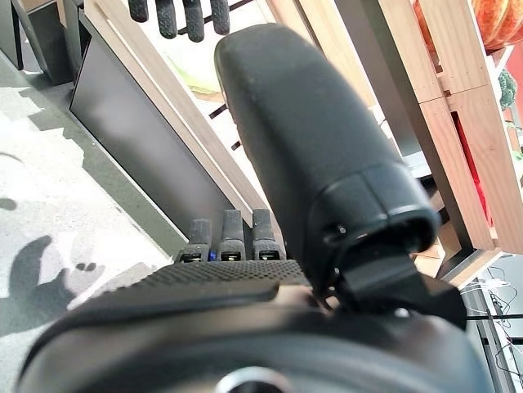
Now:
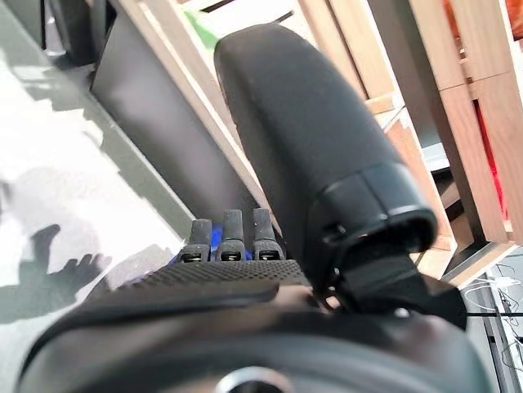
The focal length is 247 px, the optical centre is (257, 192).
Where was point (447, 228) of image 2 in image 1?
hidden
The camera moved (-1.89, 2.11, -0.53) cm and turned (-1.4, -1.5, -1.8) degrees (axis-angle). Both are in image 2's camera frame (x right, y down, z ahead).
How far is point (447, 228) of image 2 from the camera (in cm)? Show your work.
Same point in image 1: hidden, so can't triangulate
Estimated depth: about 63.1 cm
